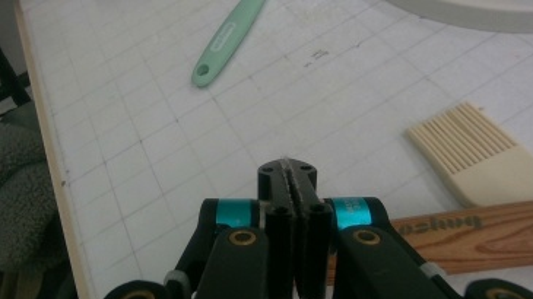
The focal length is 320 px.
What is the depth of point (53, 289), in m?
0.26
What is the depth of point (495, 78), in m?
0.15
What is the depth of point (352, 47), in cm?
17.5
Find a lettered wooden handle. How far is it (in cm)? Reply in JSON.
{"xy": [503, 237], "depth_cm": 9.9}
